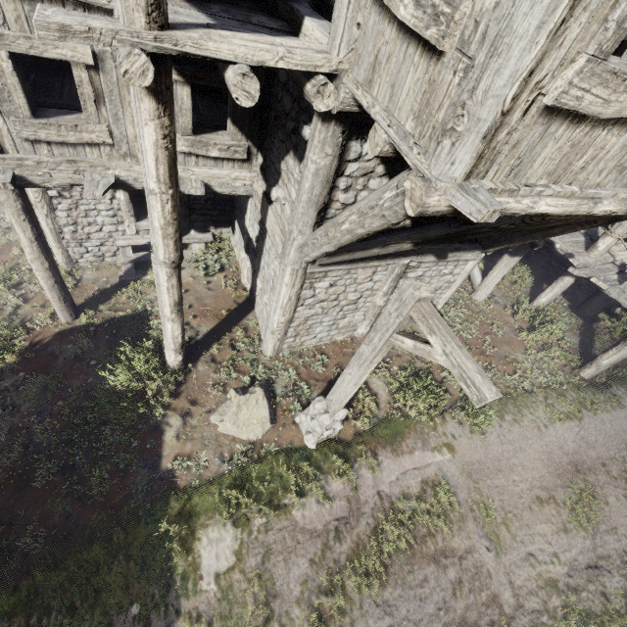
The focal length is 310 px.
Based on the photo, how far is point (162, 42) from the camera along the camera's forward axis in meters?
2.93

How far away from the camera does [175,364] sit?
24.0 ft

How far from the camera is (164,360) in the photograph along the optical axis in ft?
25.7

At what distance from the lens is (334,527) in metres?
5.93

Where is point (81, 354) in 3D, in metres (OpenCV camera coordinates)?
(-5.71, 1.00, 7.73)

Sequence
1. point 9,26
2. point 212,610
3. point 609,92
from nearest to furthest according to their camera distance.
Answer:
point 609,92 < point 9,26 < point 212,610

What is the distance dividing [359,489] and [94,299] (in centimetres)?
857

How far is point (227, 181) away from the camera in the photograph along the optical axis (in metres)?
6.90

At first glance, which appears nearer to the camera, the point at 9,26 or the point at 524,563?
the point at 9,26

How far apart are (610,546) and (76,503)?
35.6 feet

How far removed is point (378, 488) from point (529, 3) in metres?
7.10

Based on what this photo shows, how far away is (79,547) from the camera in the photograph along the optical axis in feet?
18.4

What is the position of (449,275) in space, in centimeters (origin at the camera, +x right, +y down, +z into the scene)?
(353, -98, 816)

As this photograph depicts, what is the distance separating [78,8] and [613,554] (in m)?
13.3

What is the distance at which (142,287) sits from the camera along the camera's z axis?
9.38m

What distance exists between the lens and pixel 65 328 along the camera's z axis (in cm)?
822

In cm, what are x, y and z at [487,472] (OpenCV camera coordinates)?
(389, 356, 701)

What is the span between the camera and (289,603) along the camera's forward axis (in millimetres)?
5223

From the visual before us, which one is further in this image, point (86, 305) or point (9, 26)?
point (86, 305)

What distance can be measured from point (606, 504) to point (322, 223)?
888 cm

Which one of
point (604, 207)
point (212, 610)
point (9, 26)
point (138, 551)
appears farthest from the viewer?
point (138, 551)

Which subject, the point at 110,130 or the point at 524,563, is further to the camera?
the point at 524,563

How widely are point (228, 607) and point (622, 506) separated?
863 cm
